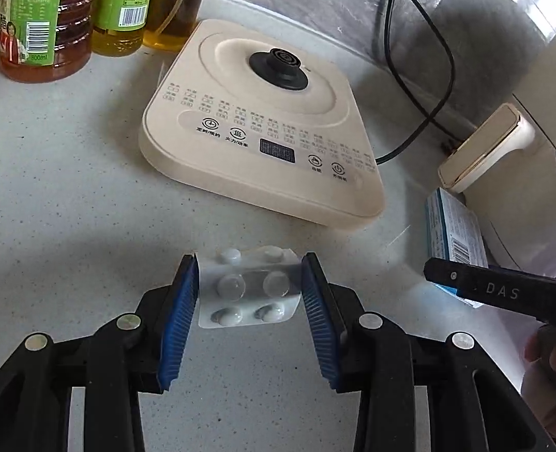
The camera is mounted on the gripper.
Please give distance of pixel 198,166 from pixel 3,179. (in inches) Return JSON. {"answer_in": 4.6}
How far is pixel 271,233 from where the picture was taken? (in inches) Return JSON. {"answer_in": 7.7}
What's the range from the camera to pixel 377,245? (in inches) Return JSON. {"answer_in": 9.1}
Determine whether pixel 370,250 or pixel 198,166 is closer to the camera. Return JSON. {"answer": "pixel 198,166"}
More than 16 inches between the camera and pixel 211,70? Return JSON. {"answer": false}
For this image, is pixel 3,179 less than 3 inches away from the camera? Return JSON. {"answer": false}
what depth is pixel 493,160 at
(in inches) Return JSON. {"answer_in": 10.1}
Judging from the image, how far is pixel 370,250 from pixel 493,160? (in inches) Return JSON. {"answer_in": 6.6}
